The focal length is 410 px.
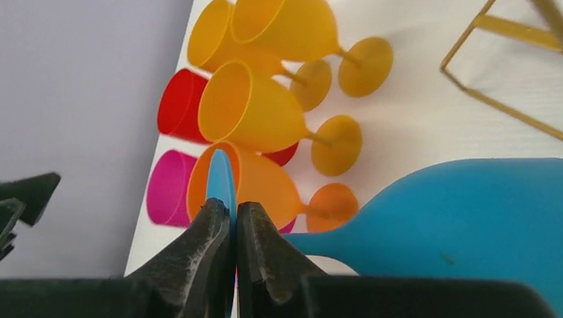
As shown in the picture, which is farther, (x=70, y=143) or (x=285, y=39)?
(x=70, y=143)

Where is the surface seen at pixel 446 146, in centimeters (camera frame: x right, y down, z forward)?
(15.2, -1.2, 39.4)

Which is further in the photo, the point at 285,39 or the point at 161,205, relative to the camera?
the point at 161,205

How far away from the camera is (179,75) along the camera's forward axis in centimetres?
47.7

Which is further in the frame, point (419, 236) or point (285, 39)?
point (285, 39)

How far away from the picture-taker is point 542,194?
0.578 feet

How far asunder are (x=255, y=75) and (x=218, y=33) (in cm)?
13.0

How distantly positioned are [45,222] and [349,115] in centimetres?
64.2

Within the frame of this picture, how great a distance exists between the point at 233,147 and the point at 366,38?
0.794ft

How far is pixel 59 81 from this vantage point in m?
0.777

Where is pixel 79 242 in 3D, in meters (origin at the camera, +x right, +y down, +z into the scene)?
(-0.423, 0.177, 0.817)

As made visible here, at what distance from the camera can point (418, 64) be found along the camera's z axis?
1.436ft

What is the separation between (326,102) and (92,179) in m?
0.563

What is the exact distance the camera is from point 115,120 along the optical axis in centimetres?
85.7

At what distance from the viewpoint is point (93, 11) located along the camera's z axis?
816mm

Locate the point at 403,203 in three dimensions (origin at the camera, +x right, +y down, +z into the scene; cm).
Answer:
(5.0, 1.8, 17.5)

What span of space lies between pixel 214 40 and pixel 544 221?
385 millimetres

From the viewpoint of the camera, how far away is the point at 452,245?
164 mm

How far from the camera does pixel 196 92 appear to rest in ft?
1.428

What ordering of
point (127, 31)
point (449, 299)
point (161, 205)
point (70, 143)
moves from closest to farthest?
point (449, 299) → point (161, 205) → point (70, 143) → point (127, 31)

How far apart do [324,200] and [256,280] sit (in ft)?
1.346

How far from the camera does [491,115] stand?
372 millimetres

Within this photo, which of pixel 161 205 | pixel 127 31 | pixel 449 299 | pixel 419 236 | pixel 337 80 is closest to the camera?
pixel 449 299
